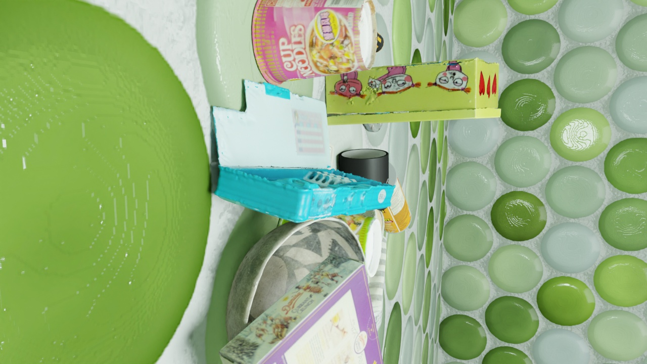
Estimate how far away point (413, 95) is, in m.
0.609
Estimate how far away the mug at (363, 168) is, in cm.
76.1
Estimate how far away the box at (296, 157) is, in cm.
48.7
